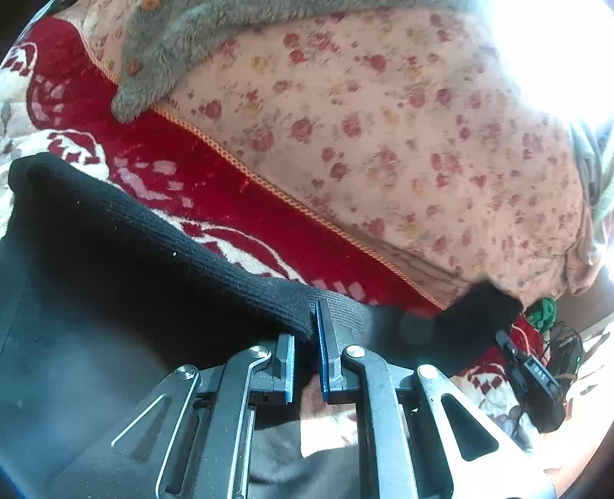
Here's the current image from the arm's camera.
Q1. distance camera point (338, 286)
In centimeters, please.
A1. 26.9 cm

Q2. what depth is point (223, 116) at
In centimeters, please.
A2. 24.2 cm

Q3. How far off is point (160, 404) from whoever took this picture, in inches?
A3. 1.9 in

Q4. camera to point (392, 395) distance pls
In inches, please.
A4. 2.2 in

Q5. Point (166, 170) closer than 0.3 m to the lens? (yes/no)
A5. yes

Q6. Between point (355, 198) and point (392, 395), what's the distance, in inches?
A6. 10.4 in

